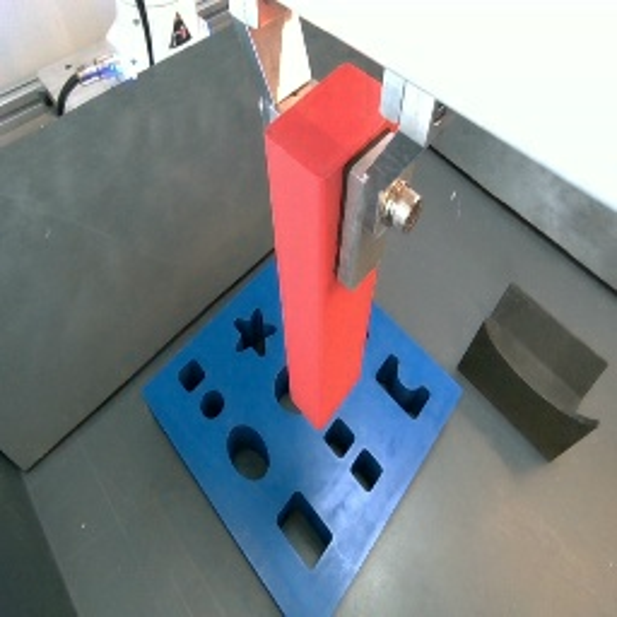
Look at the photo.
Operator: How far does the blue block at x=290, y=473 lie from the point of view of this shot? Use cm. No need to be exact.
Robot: I'd say 34 centimeters.
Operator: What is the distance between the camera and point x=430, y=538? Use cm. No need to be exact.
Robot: It's 36 centimeters away.
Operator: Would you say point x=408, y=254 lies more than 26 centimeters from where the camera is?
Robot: Yep
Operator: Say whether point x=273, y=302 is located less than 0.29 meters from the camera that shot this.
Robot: Nope
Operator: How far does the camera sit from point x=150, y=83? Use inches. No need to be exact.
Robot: Around 15 inches.
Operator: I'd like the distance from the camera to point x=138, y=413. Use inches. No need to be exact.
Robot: The camera is 16 inches from point x=138, y=413.
